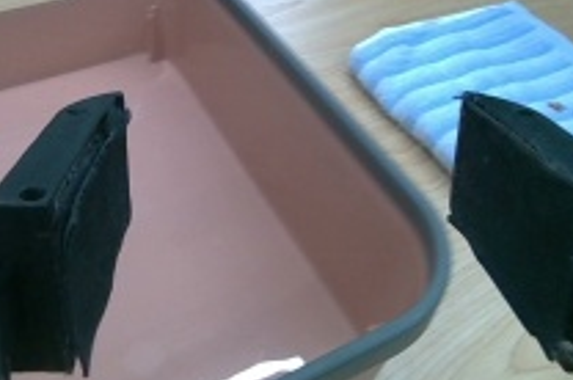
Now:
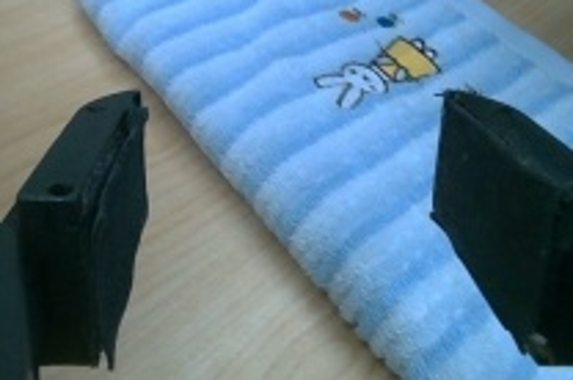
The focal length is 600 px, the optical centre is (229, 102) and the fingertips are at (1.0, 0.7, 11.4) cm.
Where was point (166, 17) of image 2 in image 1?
[429, 93]
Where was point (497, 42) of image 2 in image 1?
out of view
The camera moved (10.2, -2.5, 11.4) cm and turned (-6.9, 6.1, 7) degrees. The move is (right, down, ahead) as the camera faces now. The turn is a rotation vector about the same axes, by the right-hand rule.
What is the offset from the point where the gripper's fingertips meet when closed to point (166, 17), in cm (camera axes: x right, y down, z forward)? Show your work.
Same point in image 1: (429, 93)
Lens distortion: small
With the camera's turn undone = (429, 93) rotated by (6.9, -6.1, -7) degrees = (355, 2)
Shift in x = 355 − 166 = 189 px
Pixels from centre = 355 − 229 = 126 px
Depth = (focal length × move right − pixels from centre × move ahead) / shift = (600 × 10.2 − 126 × 11.4) / 189 = (6120 − 1436.4) / 189 = 4683.6 / 189 = 24.8 cm
Right of the camera = (x − centre x) × depth / focal length = (166 − 229) × 24.8 / 600 = -2.6 cm
Down from the camera = (y − centre y) × depth / focal length = (17 − 102) × 24.8 / 600 = -3.5 cm
Offset = (right, down, depth) − fingertips = (-2.6, -3.5, 24.8) − (1.0, 0.7, 11.4) = (-3.6, -4.2, 13.4) cm
Between the fingers? no
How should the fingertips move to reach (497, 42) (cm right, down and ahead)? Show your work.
Same point in image 1: out of view, so can't triangulate
Depth ≈ 25.4 cm
Right of the camera = (x − centre x) × depth / focal length = (497 − 229) × 25.4 / 600 = 11.3 cm
Down from the camera = (y − centre y) × depth / focal length = (42 − 102) × 25.4 / 600 = -2.5 cm
Offset = (right, down, depth) − fingertips = (11.3, -2.5, 25.4) − (1.0, 0.7, 11.4) = (10.3, -3.2, 14.0) cm
Between the fingers? no
